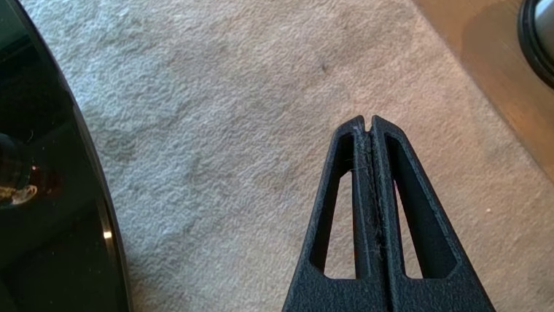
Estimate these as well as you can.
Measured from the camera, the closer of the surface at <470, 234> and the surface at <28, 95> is the surface at <28, 95>.
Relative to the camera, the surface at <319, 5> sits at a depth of 77 centimeters.
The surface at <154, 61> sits 78 centimeters from the camera.
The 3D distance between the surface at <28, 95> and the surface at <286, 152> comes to 45 centimeters.
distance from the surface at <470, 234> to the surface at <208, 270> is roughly 38 centimeters
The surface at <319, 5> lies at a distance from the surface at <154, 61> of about 28 centimeters.
